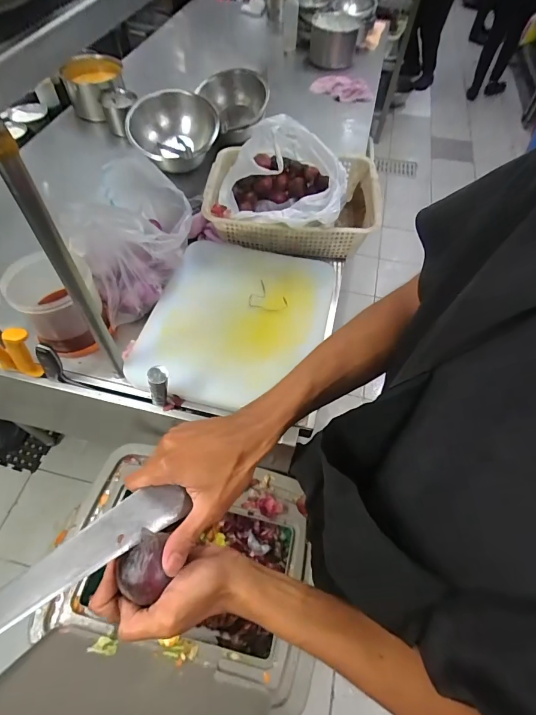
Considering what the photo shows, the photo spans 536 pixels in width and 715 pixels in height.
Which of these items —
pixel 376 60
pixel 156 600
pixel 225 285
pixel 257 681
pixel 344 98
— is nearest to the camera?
pixel 156 600

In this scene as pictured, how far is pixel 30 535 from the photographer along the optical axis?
49.66 inches

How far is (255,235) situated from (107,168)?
0.313 m

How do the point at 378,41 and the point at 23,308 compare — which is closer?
the point at 23,308

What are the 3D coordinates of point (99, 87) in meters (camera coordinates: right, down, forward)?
(-0.496, -0.795, 1.097)

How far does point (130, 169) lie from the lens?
74.0 cm

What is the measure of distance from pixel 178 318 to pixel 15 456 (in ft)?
3.724

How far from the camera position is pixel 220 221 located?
0.773 m

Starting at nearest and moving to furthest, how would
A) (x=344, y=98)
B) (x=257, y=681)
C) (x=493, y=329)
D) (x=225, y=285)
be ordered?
(x=493, y=329)
(x=257, y=681)
(x=225, y=285)
(x=344, y=98)

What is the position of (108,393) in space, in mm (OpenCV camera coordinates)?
(-286, 65, 669)

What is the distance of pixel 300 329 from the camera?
73.6 centimetres

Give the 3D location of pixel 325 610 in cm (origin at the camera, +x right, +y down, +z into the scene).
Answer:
(5.1, 22.3, 32.8)

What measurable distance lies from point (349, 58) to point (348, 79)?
0.319 metres

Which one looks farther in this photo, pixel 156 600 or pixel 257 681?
pixel 257 681

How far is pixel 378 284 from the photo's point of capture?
198.9cm

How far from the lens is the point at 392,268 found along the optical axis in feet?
6.566

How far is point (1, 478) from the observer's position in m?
1.366

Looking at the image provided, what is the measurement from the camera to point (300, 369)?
0.405 metres

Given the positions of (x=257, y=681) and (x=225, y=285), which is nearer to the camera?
(x=257, y=681)

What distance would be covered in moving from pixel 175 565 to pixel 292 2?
2.314 meters

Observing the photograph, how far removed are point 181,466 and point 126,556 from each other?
3.16 inches

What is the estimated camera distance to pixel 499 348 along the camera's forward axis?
0.763ft

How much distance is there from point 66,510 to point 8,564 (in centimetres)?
21.4
